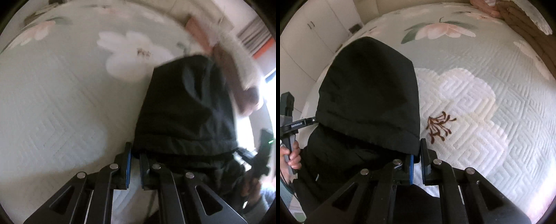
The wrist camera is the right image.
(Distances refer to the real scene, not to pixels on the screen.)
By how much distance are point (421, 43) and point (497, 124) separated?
23.1 centimetres

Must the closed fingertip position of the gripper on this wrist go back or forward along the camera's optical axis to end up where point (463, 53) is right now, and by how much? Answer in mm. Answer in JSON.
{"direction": "forward", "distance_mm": 39}

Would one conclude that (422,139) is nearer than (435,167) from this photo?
No

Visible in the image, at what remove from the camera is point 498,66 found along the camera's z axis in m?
0.14

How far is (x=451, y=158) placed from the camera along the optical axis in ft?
0.34

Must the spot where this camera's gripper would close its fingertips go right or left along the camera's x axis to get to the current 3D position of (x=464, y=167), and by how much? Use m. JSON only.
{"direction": "right", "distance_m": 0.050}

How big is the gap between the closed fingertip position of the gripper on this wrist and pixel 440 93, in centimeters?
7.4

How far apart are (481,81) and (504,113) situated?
0.06 metres

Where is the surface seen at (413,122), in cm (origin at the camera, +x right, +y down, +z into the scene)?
(-0.4, 0.7, 12.2)

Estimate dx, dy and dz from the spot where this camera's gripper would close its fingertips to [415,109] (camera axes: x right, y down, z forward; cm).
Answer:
(-0.3, -4.4, 0.1)

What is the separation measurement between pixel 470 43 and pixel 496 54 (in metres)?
0.07

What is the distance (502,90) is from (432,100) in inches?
4.37

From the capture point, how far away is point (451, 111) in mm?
127

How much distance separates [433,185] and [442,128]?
6.7cm

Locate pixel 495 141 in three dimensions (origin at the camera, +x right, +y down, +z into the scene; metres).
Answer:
(0.090, 0.029, 0.097)

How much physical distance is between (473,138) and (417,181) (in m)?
0.08

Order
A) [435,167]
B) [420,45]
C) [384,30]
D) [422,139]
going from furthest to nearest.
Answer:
[384,30] > [420,45] > [422,139] > [435,167]

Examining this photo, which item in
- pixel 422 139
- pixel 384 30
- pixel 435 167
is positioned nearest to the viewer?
pixel 435 167

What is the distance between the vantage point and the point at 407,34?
268 millimetres

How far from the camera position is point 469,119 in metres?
0.12

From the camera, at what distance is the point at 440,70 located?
160 millimetres

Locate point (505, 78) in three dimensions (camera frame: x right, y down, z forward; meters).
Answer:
(0.148, -0.062, 0.124)

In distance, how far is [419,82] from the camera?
0.16 m

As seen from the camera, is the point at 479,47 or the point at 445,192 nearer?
the point at 445,192

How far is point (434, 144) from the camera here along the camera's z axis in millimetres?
115

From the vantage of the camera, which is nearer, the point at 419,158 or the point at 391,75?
the point at 419,158

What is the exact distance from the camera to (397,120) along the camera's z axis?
12.3 cm
